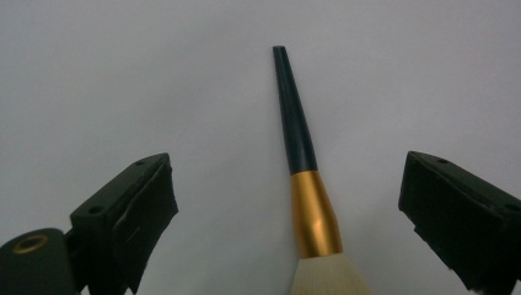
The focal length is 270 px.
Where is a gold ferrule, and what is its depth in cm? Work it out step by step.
Position in the image: (315, 224)
Endpoints: (304, 172), (321, 254)
Size in the image = √((321 - 304)² + (254 - 172)²) = 84 px
Real size ≈ 4.7 cm
Distance = focal length · real size / size in the image = 270 · 4.7 / 84 = 15.1 cm
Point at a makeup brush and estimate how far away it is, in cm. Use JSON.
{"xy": [326, 275], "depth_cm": 14.7}
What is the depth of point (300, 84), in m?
0.193
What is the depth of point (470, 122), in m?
0.184
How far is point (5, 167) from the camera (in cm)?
17.8
